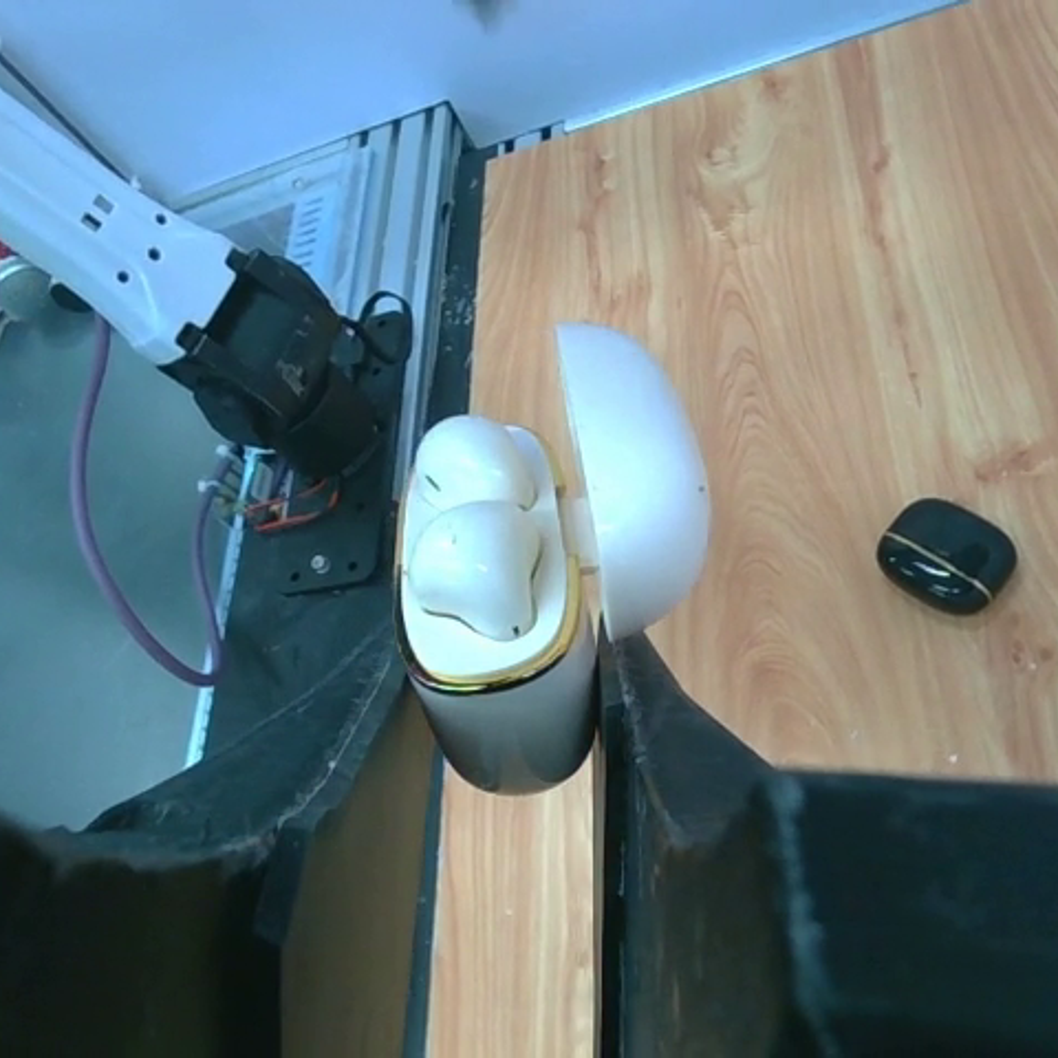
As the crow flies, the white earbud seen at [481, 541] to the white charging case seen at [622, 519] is 2 centimetres.
